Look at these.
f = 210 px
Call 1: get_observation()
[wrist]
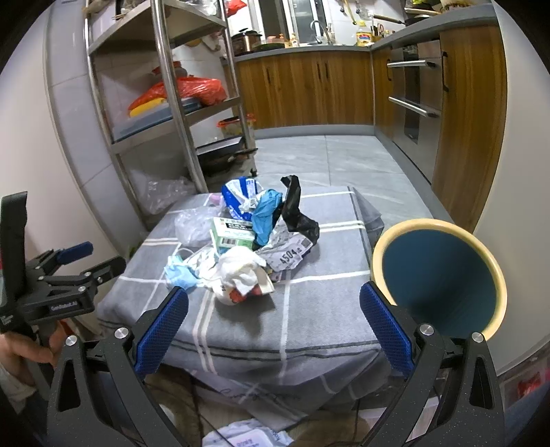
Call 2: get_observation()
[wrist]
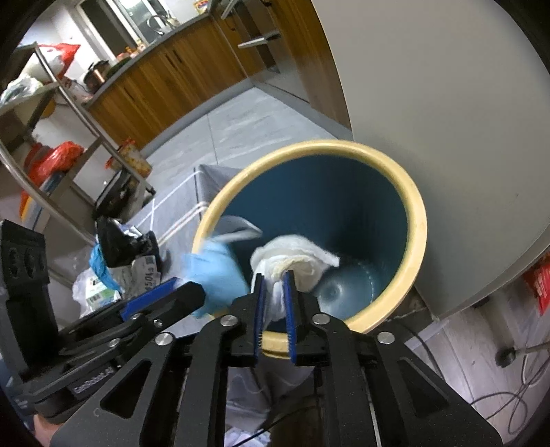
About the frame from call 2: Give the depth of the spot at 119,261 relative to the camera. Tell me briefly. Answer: Close to 247 mm.
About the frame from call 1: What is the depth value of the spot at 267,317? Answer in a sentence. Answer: Its depth is about 277 mm.
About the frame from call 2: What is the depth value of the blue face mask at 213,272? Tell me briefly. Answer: Approximately 153 mm.
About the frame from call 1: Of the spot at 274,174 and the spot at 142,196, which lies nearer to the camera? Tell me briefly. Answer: The spot at 142,196, it seems.
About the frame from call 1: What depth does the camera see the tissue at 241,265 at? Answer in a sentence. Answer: It's about 264 mm away.
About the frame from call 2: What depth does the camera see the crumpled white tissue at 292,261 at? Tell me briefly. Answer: Depth: 128 mm.
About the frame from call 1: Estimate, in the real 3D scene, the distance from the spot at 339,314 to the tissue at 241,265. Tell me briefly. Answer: Around 149 mm, point to point.
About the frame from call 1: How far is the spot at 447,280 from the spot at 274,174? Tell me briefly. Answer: ~999 mm
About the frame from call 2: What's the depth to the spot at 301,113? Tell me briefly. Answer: About 851 mm from the camera.
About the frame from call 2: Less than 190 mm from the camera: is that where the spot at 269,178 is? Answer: Nope
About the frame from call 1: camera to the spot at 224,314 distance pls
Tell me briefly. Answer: About 290 mm from the camera.
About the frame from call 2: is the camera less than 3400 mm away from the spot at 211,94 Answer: Yep
